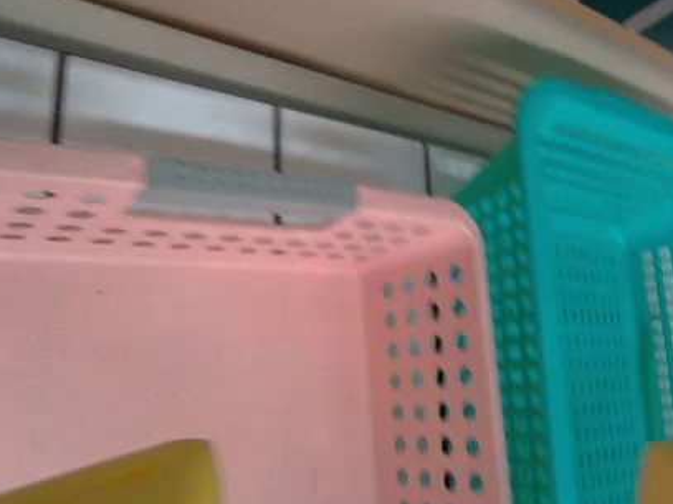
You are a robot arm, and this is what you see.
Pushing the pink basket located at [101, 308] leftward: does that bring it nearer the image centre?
No.
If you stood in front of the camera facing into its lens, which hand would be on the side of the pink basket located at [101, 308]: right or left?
Right.
